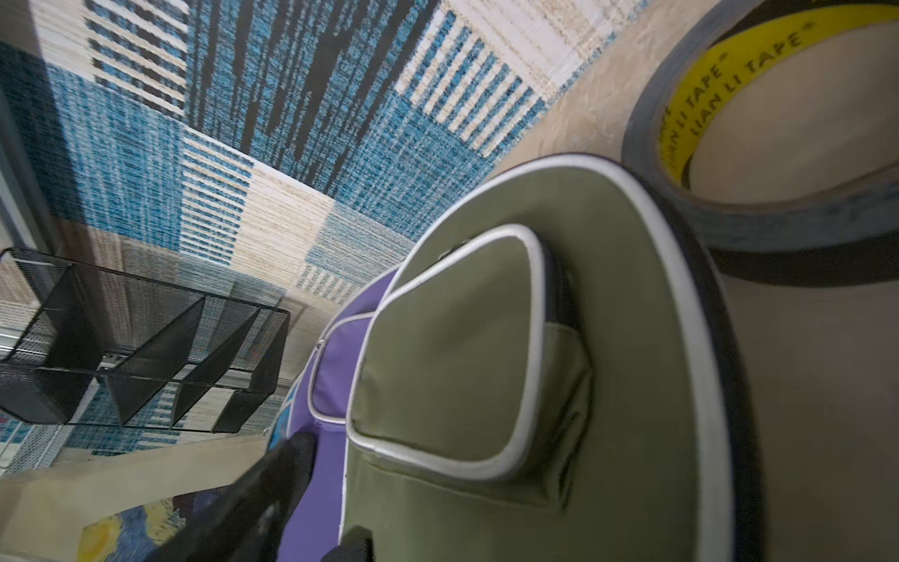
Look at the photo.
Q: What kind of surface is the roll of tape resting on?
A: A smooth beige surface
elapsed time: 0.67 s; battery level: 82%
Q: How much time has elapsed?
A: 0.67 s
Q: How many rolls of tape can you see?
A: There is one roll of tape.
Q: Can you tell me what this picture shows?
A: A close, tilted view of an olive green zip case with pale trim, with a purple case behind it, a roll of tape, a black mesh organizer and a blue and cream patchwork-patterned fabric.
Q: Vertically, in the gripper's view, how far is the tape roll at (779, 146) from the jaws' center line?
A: Up by 76 millimeters.
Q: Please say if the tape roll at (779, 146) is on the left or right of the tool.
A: Right.
